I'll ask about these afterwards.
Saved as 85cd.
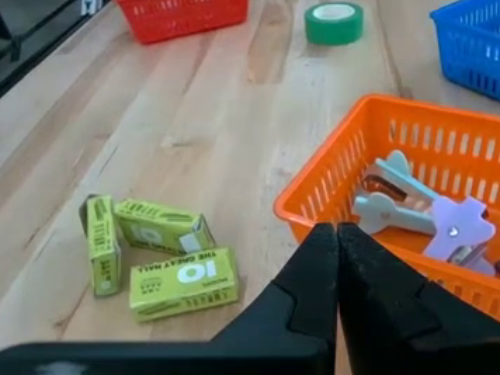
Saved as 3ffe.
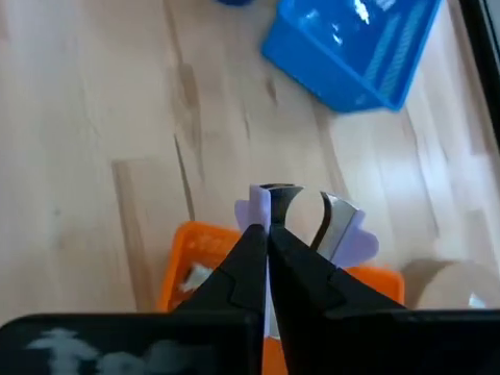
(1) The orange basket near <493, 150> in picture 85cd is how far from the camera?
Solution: 9.2 inches
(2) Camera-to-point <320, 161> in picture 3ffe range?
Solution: 11.0 inches
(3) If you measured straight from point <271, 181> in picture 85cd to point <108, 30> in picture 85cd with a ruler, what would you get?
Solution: 14.9 inches
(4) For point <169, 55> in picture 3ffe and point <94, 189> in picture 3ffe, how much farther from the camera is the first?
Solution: 1.3 inches
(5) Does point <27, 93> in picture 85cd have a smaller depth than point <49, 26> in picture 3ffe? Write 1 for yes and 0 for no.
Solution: 0
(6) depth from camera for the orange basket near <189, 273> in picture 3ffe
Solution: 7.7 inches
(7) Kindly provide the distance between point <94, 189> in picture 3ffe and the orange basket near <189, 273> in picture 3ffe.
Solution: 3.1 inches
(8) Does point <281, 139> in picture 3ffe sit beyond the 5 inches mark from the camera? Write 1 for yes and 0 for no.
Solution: 1
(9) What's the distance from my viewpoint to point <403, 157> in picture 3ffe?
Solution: 12.7 inches
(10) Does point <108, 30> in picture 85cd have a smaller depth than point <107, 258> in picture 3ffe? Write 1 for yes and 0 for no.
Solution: 0
